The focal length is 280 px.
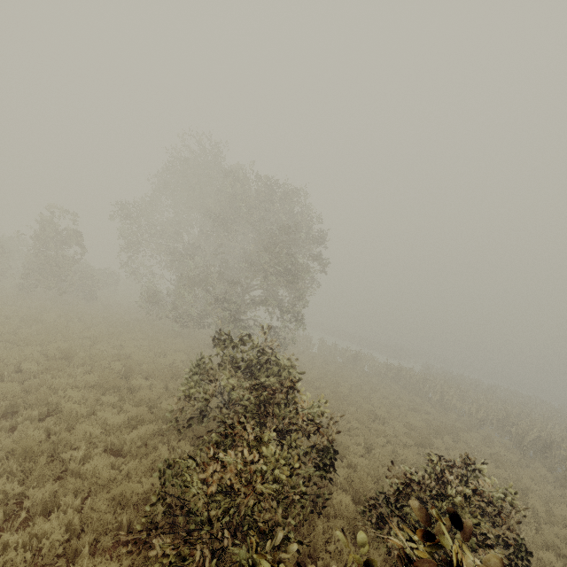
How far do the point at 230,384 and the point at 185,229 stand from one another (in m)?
21.0

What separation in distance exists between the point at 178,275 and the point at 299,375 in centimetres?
1427

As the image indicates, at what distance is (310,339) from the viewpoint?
31.4 meters

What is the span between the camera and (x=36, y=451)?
5.74m

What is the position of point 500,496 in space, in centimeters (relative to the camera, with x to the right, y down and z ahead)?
(405, 397, 529)

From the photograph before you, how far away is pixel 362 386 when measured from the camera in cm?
2012

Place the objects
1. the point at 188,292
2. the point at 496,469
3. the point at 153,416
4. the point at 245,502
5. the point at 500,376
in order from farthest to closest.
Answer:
the point at 500,376
the point at 188,292
the point at 496,469
the point at 153,416
the point at 245,502

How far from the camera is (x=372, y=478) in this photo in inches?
337

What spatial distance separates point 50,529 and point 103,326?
14078mm

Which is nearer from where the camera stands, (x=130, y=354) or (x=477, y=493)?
(x=477, y=493)

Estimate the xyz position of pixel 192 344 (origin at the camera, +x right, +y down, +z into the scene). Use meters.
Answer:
(-5.94, 3.97, 18.55)

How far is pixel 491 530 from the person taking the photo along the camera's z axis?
7766mm

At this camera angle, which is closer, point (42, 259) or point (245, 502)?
point (245, 502)

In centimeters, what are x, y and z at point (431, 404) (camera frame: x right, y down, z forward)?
(1037, 850, 1994)

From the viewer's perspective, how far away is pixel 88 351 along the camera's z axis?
39.1ft

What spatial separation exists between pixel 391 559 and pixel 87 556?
17.7ft

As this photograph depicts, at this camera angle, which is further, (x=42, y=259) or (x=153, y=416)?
(x=42, y=259)

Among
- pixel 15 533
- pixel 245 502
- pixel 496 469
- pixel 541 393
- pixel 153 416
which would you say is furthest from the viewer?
pixel 541 393

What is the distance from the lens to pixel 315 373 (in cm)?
1975

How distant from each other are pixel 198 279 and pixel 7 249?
18.9 meters

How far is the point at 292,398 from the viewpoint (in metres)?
6.43

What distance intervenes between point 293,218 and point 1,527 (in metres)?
17.2

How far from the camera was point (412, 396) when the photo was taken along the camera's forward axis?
2092cm
